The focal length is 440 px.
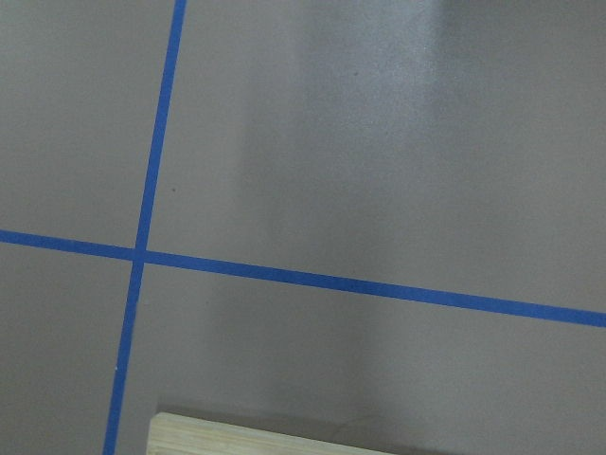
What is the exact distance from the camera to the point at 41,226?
374 mm

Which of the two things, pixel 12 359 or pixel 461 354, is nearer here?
pixel 461 354

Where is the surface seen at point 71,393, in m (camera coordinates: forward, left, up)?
(0.360, 0.192, -0.138)

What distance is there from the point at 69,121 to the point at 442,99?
1.026 ft

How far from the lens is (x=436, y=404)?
32.4 centimetres

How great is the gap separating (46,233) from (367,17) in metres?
0.323

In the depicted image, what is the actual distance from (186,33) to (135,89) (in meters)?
0.064

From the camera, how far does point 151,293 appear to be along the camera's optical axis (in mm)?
358

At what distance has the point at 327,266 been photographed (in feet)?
1.120

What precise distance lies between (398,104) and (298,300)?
172 millimetres

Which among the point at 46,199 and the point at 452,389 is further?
the point at 46,199

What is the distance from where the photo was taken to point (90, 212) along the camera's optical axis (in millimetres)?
370

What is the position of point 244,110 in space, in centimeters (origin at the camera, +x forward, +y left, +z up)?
(35.9, 4.9, 9.5)

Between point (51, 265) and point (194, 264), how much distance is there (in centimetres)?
12.6

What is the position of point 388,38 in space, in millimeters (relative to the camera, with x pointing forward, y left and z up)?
(348, -67, 149)

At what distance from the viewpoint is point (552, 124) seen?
328mm

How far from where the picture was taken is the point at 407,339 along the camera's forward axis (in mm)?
330

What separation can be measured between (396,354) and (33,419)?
0.304 m

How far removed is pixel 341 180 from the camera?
0.345 metres

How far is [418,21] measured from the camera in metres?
0.346

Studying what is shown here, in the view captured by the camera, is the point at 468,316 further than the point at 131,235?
No
